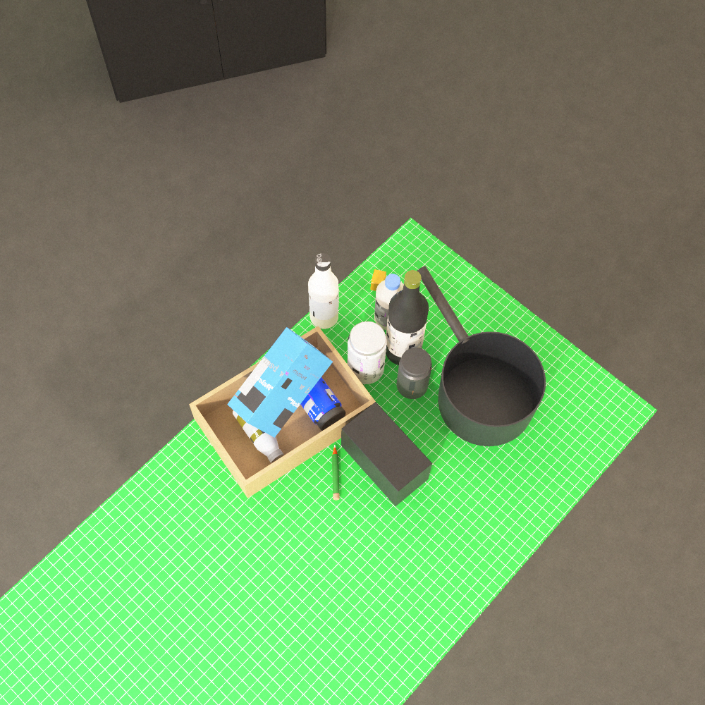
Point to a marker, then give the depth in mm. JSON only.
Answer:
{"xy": [335, 474], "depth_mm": 1964}

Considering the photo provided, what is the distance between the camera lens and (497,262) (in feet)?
10.663

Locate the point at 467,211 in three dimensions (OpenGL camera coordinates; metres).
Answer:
(0.379, 0.462, -3.331)

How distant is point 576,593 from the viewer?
2802 millimetres

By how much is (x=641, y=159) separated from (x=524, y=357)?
1688mm

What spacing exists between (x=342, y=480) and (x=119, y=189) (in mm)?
1755

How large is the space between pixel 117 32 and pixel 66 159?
18.34 inches

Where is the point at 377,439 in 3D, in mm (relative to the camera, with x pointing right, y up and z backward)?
(47, -164, -1906)

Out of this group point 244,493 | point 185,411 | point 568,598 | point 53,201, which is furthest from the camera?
point 53,201

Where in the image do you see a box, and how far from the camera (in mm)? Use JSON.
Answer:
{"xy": [279, 383], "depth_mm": 1863}

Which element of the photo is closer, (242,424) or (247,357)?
(242,424)

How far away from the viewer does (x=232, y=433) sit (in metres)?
2.008

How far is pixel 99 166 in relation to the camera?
133.45 inches

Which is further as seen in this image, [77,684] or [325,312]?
[325,312]

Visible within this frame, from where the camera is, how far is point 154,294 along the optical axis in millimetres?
3185

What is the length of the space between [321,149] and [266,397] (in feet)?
5.737

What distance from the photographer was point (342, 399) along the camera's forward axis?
204.2cm

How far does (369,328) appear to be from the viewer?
1.949m

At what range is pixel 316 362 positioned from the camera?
190.4 centimetres
